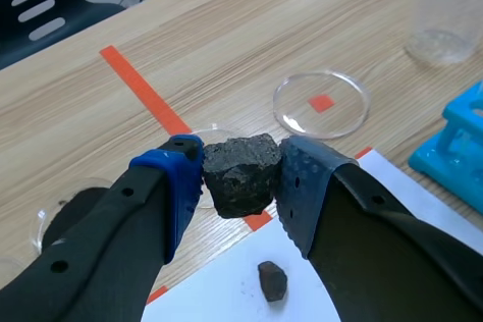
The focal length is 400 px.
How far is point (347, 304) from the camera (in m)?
0.103
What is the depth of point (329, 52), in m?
0.451
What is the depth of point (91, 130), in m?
0.429
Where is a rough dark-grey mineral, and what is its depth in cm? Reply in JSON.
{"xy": [243, 173], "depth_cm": 12.9}
